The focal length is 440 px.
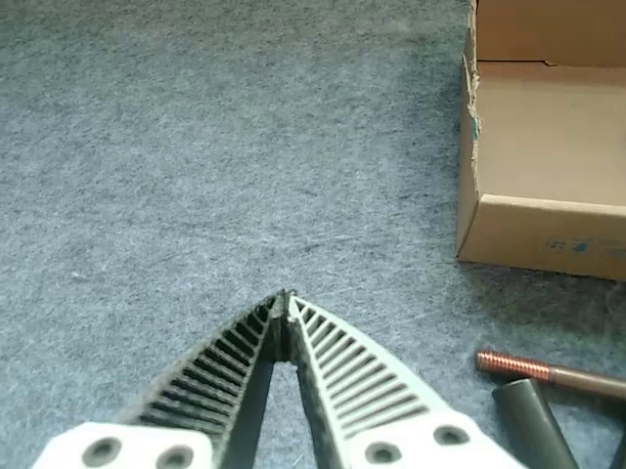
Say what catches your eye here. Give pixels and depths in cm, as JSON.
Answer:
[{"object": "box", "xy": [548, 147], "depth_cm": 24.3}]

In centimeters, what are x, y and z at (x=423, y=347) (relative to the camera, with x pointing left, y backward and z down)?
(-4.9, -19.5, 5.0)

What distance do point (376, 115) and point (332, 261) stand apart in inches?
4.15

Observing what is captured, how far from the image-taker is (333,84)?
11.59 inches

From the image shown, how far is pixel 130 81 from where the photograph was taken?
1.058 ft

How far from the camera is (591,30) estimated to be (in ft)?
0.829

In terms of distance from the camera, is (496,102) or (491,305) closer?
(491,305)

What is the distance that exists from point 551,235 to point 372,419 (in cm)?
13.5

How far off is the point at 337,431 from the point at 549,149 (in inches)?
8.60

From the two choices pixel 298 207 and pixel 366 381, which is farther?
pixel 298 207

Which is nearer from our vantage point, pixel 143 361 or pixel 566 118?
pixel 143 361

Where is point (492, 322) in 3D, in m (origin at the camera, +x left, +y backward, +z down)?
(-0.080, -0.197, 0.039)

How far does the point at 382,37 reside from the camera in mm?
314

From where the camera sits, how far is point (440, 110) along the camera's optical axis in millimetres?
270

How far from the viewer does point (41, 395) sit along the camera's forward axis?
0.205 m

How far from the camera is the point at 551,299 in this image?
20.0 centimetres

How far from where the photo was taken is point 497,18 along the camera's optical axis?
0.257 meters

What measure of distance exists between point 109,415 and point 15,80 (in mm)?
285
